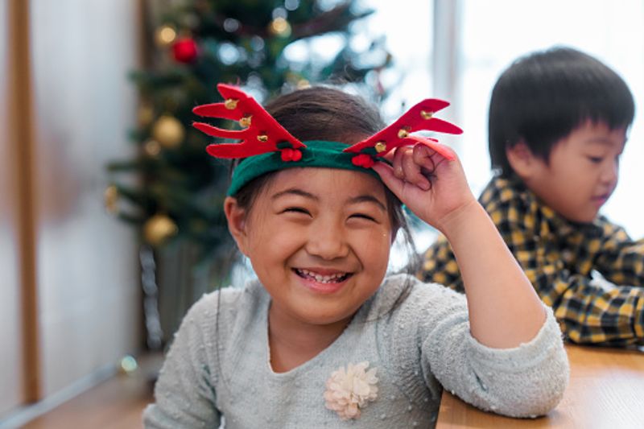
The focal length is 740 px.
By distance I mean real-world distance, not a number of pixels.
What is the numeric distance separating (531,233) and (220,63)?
1604 millimetres

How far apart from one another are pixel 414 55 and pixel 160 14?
3.75 feet

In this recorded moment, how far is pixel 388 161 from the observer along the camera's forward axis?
3.22ft

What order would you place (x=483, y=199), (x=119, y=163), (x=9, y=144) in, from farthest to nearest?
(x=119, y=163), (x=9, y=144), (x=483, y=199)

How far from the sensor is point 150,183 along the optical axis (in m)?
2.99

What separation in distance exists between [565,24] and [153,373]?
219cm

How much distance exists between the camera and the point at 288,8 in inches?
101

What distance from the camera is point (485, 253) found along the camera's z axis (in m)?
0.87

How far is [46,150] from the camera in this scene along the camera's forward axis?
251 cm

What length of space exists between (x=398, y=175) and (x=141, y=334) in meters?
2.58

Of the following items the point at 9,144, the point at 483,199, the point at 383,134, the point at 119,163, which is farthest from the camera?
the point at 119,163

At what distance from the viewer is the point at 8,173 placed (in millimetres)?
2332

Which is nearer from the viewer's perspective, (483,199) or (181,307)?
(483,199)

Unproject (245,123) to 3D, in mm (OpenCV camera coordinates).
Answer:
(-94, -111, 899)

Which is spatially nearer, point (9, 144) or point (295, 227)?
point (295, 227)

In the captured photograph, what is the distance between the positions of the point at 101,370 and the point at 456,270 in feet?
6.88

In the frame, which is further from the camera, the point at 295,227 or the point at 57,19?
the point at 57,19

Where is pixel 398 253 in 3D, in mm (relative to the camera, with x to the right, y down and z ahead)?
(124, 63, 1197)

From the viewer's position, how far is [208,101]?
2.55 meters

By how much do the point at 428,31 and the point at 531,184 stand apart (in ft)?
7.01

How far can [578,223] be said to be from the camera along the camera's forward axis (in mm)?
1279

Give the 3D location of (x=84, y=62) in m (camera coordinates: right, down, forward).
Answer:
(-0.90, -0.57, 2.78)

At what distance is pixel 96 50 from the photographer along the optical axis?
2.86 metres
